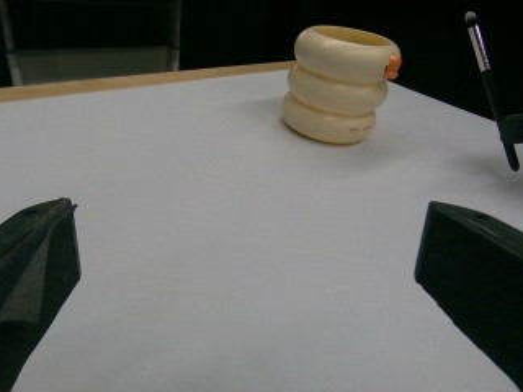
The width across the cup works out to 3.9 in.
The distance between the camera and the cup comes out to 12.7 in.
